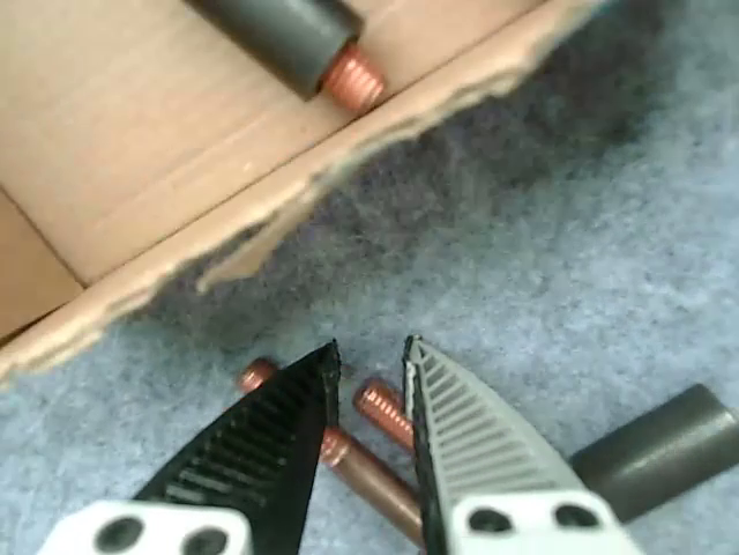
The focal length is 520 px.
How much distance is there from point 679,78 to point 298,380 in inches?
3.84

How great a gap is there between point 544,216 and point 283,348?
67 millimetres

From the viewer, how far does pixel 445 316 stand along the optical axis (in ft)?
0.396

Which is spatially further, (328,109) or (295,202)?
(328,109)

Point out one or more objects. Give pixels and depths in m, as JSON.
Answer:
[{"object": "loose black sleeve", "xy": [658, 444], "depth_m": 0.115}]

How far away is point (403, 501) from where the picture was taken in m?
0.127

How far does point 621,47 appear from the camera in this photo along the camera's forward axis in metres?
0.101

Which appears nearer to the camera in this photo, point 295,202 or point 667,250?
point 295,202

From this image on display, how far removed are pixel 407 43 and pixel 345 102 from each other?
1.8 centimetres

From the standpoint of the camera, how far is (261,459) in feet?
0.297

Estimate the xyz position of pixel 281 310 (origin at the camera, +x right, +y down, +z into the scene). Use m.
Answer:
(-0.021, 0.008, 0.123)

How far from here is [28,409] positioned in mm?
138

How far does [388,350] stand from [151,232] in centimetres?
6.1

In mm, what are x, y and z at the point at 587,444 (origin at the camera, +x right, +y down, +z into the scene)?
(53, 41, 128)

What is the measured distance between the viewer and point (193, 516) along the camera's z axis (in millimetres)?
74

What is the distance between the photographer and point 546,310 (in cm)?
11.8

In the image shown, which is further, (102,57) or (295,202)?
(102,57)

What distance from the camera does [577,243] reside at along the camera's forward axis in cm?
11.3
